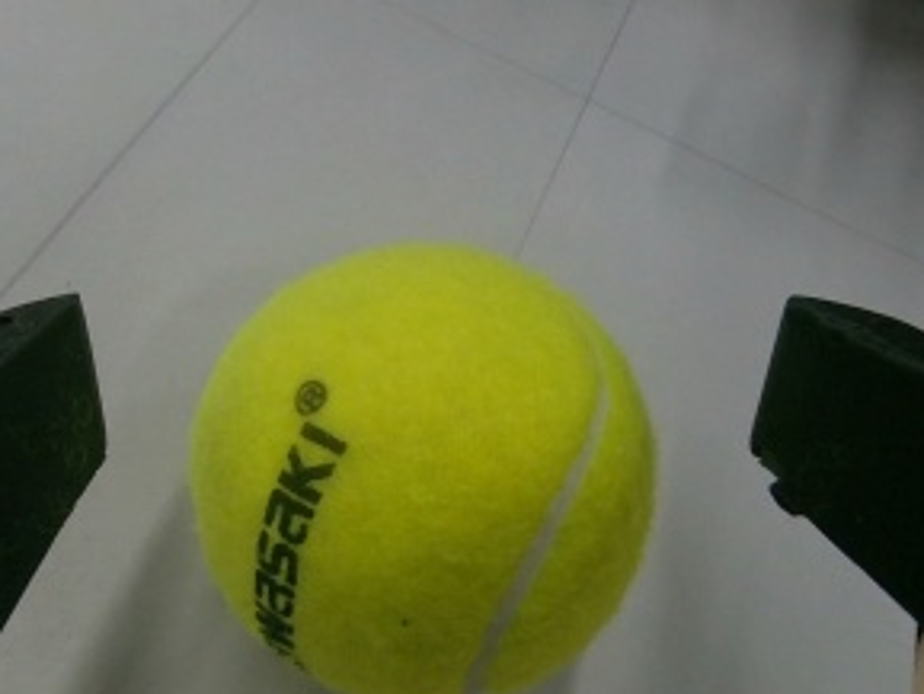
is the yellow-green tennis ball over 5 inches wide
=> No.
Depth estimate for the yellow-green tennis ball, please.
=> 3.0 inches.
